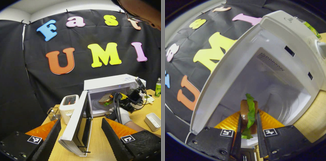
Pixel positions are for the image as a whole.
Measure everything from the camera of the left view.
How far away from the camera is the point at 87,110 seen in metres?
0.412

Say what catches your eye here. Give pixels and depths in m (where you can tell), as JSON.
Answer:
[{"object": "white microwave", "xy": [113, 82], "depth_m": 0.467}, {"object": "small wire basket", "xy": [53, 114]}, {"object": "white toaster", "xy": [68, 107], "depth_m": 0.412}, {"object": "green bottle", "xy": [158, 88]}, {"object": "white rectangular tray", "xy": [153, 121]}, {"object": "sandwich", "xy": [105, 98]}]

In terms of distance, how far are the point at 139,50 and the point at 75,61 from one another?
2.445 feet

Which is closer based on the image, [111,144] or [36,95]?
[111,144]

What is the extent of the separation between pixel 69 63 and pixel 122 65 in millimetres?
540

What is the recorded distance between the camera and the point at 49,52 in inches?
28.82

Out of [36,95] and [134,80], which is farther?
[36,95]

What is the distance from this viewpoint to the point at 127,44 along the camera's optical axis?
719mm

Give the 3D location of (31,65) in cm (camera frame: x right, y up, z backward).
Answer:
(-50.2, 18.6, -71.8)

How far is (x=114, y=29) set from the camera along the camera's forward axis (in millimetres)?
695

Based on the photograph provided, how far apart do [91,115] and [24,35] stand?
1.144 meters

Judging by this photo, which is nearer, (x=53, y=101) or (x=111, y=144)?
(x=111, y=144)

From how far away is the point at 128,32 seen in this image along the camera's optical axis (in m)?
0.678

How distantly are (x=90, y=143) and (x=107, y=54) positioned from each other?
2.746 feet

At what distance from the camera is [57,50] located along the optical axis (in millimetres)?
738

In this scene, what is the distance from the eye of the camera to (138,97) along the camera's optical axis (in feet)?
1.008

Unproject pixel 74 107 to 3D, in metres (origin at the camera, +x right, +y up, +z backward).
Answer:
(-0.030, -0.162, -0.409)

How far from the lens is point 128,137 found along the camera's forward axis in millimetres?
58
